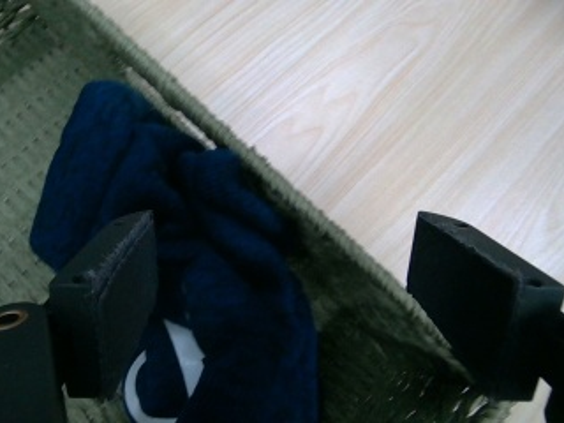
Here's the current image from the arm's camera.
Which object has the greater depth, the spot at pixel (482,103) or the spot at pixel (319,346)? That would be the spot at pixel (482,103).
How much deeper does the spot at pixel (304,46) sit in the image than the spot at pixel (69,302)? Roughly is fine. Roughly 250 millimeters farther from the camera.
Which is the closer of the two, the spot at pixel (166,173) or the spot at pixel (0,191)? Should be the spot at pixel (166,173).
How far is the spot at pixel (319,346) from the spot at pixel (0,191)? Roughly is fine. My estimate is 246 millimeters.
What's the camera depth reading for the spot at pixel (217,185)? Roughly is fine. Approximately 154 millimeters.
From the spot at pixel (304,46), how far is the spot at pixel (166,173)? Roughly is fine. My estimate is 206 millimeters.
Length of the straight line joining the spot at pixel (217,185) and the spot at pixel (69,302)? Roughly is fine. Roughly 95 millimeters.
